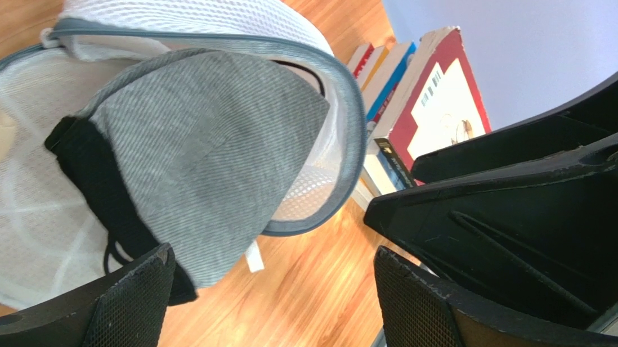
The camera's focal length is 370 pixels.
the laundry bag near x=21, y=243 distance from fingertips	15.0cm.
